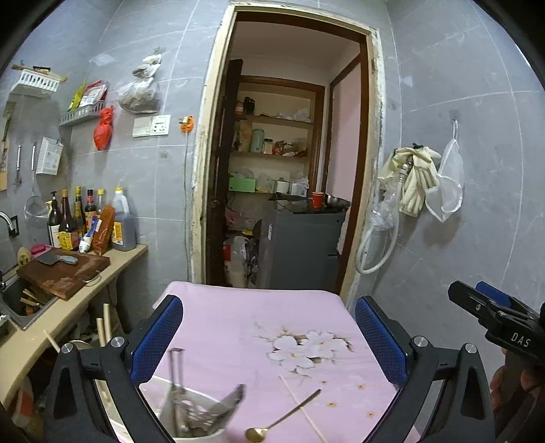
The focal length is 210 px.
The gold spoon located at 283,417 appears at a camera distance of 231mm.
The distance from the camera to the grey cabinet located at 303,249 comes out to 1264mm.
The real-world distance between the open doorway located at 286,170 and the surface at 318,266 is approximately 1162mm.
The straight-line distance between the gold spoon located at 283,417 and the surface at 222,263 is 1551mm.
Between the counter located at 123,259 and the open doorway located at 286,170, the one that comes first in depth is the counter.
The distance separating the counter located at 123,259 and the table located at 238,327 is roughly 536mm.
